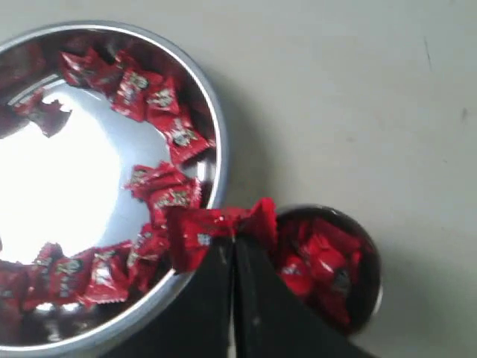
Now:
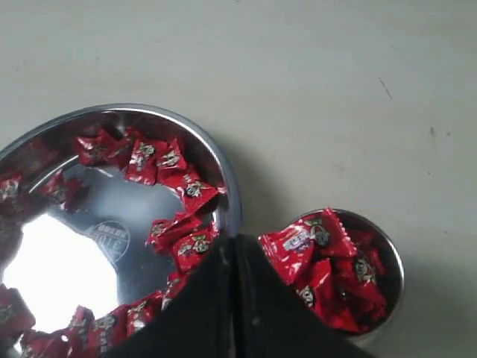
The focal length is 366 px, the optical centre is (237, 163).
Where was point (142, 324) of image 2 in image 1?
[107, 276]
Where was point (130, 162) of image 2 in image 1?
[119, 92]
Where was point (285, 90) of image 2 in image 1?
[307, 34]
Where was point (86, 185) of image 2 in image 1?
[67, 110]
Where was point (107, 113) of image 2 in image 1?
[98, 31]
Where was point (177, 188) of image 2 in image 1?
[165, 132]
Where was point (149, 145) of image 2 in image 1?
[142, 76]
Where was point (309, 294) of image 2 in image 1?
hidden
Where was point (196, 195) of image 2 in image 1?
[184, 144]
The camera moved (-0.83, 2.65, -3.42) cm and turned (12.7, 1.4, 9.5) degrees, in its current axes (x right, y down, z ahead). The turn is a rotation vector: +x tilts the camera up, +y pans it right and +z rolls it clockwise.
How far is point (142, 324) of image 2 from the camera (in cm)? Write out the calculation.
In image 1: (107, 276)
Lens distortion: small
With the camera's turn undone = (107, 276) rotated by (-12.7, -1.4, -9.5) degrees = (112, 399)
Shift in y = 399 - 324 = 75 px
Pixels from centre = 399 - 163 = 236 px
Depth = (focal length × move down - pixels from centre × move ahead) / shift = (366 × 2.65 - 236 × (-3.42)) / 75 = (969.9 - (-807.12)) / 75 = 1777.02 / 75 = 23.7 cm
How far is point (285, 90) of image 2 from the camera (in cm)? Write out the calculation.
In image 1: (307, 34)
Lens distortion: small
With the camera's turn undone = (307, 34) rotated by (-12.7, -1.4, -9.5) degrees = (280, 112)
Shift in y = 112 - 90 = 22 px
Pixels from centre = 112 - 163 = -51 px
Depth = (focal length × move down - pixels from centre × move ahead) / shift = (366 × 2.65 - (-51) × (-3.42)) / 22 = (969.9 - 174.42) / 22 = 795.48 / 22 = 36.2 cm
